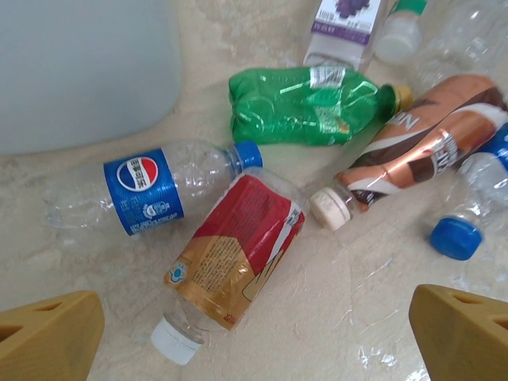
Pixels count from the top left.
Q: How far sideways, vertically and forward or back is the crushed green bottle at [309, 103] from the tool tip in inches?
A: right by 1.8 inches, then up by 0.9 inches, then forward by 7.6 inches
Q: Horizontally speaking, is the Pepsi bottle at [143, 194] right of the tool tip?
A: no
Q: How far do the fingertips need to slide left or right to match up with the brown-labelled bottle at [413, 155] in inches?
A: right by 4.6 inches
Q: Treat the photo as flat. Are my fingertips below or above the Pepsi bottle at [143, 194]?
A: below
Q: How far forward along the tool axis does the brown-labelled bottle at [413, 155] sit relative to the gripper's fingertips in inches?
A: ~5.6 inches
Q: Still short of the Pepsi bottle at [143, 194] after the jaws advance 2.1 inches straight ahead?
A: yes
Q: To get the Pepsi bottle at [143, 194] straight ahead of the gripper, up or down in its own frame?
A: down
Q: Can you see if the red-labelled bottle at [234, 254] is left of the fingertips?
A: yes
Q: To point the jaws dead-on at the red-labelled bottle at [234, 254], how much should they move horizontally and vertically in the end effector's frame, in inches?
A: left by 0.4 inches, then down by 1.9 inches
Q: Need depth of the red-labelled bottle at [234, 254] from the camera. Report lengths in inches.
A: ~7.5 inches
